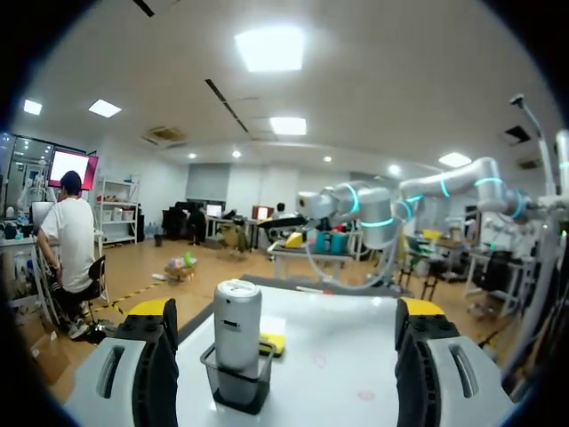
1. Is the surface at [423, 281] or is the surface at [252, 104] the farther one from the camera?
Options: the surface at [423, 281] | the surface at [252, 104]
the surface at [423, 281]
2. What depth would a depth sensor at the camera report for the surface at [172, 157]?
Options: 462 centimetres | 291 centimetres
462 centimetres
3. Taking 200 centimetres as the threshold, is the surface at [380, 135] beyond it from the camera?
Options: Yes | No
Yes
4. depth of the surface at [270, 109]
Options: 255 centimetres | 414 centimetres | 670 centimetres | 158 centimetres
255 centimetres
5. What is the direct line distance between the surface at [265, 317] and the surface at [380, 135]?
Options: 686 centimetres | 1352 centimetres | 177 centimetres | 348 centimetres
348 centimetres
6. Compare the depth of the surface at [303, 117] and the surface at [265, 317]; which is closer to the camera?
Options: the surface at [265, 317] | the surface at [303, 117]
the surface at [265, 317]
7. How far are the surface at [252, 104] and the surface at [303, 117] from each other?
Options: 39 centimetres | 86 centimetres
86 centimetres
